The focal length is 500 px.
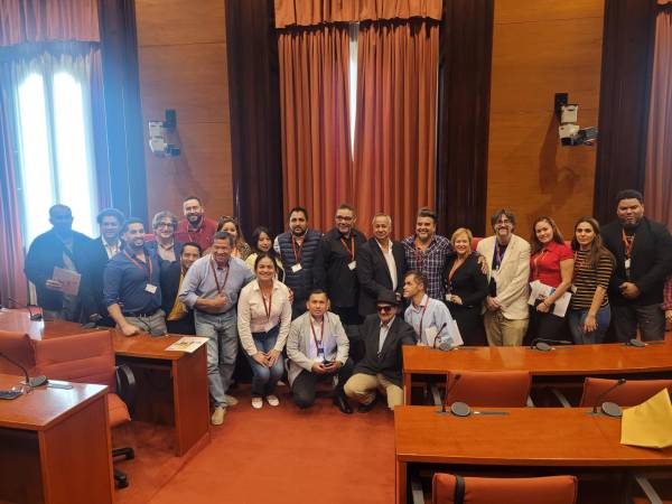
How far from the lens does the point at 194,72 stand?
5742 millimetres

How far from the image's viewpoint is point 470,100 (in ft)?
17.2

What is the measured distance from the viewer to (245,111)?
556 cm

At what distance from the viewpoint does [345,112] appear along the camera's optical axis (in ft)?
18.0

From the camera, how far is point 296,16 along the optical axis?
538 cm

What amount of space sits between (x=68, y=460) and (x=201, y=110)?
14.2 feet

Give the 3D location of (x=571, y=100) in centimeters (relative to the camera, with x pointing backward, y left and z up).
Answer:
(-518, -245, 157)

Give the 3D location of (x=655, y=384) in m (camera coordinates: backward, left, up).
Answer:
(-2.39, -1.53, -0.63)

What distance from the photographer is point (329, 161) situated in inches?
219

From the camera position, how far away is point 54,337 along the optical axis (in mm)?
3252

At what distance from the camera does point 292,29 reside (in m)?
5.46

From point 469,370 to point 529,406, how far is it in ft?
1.13

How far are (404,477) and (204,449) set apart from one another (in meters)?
1.83

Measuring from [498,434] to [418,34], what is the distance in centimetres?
442

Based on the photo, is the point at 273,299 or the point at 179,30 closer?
the point at 273,299

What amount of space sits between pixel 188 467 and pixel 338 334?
1433mm

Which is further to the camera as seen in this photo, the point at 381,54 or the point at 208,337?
the point at 381,54

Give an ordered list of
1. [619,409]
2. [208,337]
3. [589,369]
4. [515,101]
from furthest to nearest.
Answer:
[515,101], [208,337], [589,369], [619,409]

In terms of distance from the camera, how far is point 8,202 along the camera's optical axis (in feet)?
21.8

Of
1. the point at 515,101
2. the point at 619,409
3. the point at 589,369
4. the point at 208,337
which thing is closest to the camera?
the point at 619,409

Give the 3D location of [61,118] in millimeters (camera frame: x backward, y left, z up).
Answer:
(-6379, 3513, 1710)

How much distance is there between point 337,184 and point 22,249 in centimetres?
441
